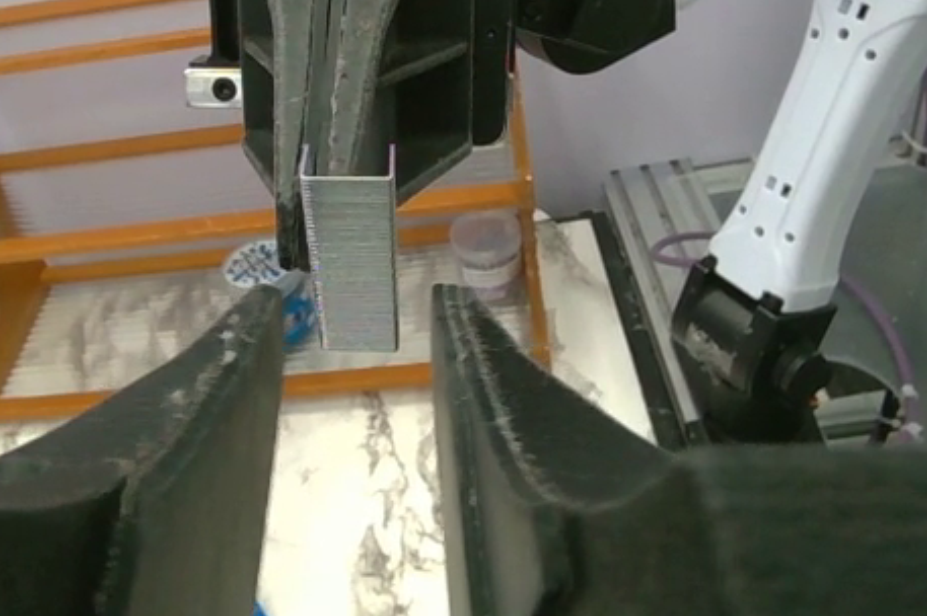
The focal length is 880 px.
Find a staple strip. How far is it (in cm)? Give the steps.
Location: (355, 266)
Endpoints: (312, 254), (395, 250)
Size in the image = sqrt((395 - 312)^2 + (254 - 250)^2) = 83 px
Physical size ≈ 1.2 cm
Depth = focal length * physical size / size in the image = 880 * 1.2 / 83 = 12.7 cm
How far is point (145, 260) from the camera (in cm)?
85.7
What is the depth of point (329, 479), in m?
0.647
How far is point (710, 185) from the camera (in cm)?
83.6
